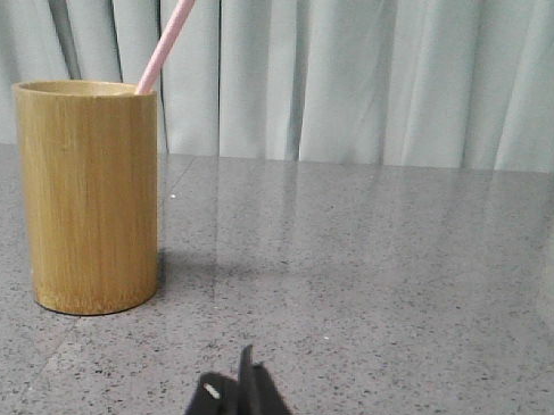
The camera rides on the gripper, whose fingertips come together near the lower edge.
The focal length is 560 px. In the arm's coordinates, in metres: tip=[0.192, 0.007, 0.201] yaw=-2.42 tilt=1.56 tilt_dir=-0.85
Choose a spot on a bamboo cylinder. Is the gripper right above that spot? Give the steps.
Bamboo cylinder: pixel (89, 193)
Where the gripper would land: below the picture
Gap right in the picture ≈ -0.080 m
Gap up in the picture ≈ 0.209 m
Picture right, in the arm's axes = (cos(yaw), sin(yaw)) = (cos(-2.42), sin(-2.42)) = (-0.751, -0.661)
Picture up, in the arm's axes = (-sin(yaw), cos(yaw)) = (0.661, -0.751)
Move = gap right · picture right + gap up · picture up = -0.080 · (-0.751, -0.661) + 0.209 · (0.661, -0.751) = (0.198, -0.104) m
Goal = tip + move = (0.192, 0.007) + (0.198, -0.104) = (0.390, -0.097) m
Length of the move = √(0.198² + (-0.104)²) = 0.224 m
Lined up (within 0.02 m)? 0.224 ≥ 0.02, so no
